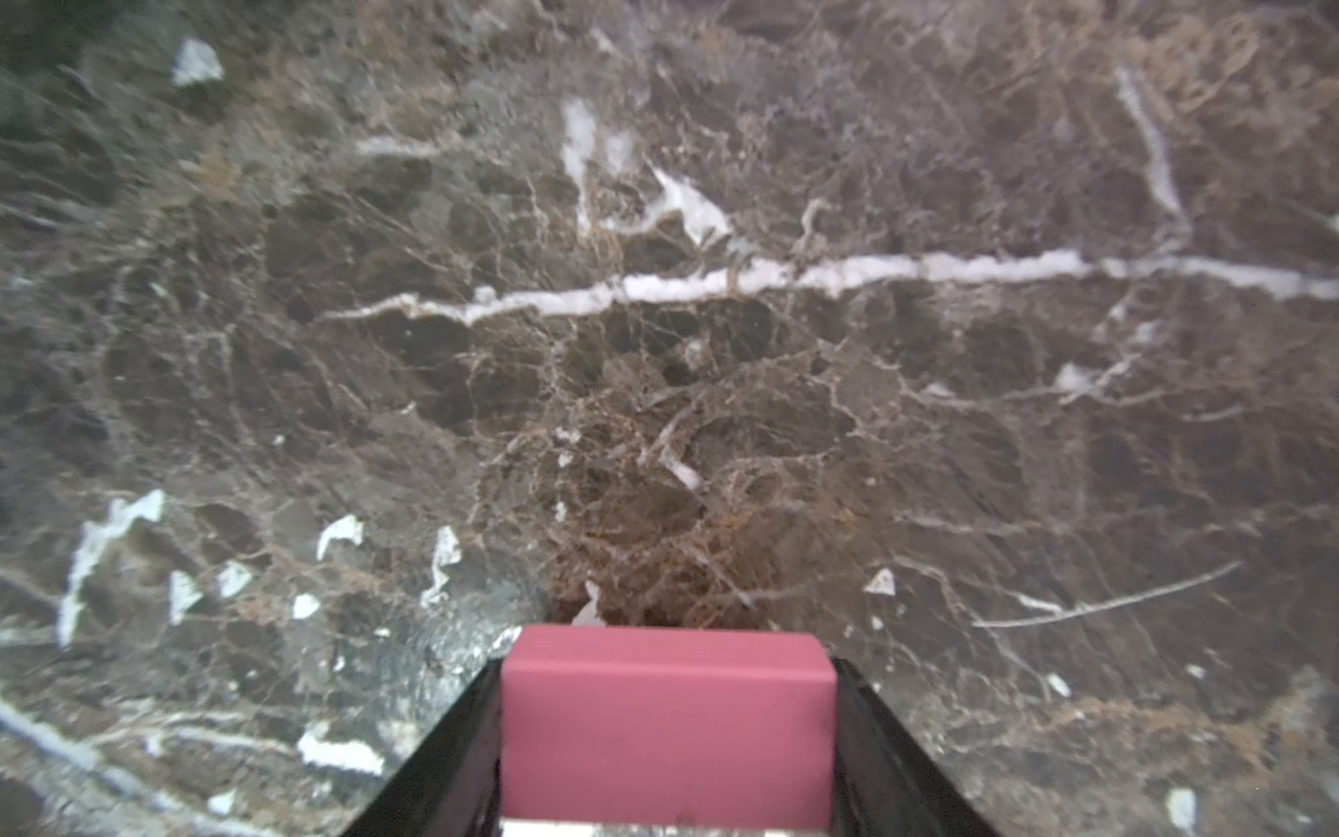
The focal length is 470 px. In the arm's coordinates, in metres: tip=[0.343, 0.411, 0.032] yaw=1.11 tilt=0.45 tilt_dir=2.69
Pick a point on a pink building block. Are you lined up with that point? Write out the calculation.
Pink building block: at (667, 733)
Spot straight below the gripper: (667, 687)
Gap right in the image ≈ 0.000 m
Gap up in the image ≈ -0.002 m
Image right, in the arm's axes = (cos(yaw), sin(yaw)) = (cos(1.11), sin(1.11)) = (0.445, 0.896)
Image up, in the arm's axes = (-sin(yaw), cos(yaw)) = (-0.896, 0.445)
Move = gap right * image right + gap up * image up = 0.000 * (0.445, 0.896) + (-0.002) * (-0.896, 0.445) = (0.002, -0.001) m
Goal = tip + move = (0.343, 0.411) + (0.002, -0.001) = (0.345, 0.410) m
Length of the move = sqrt(0.002^2 + (-0.001)^2) = 0.002 m
Lined up (within 0.02 m)? 0.002 < 0.02, so yes
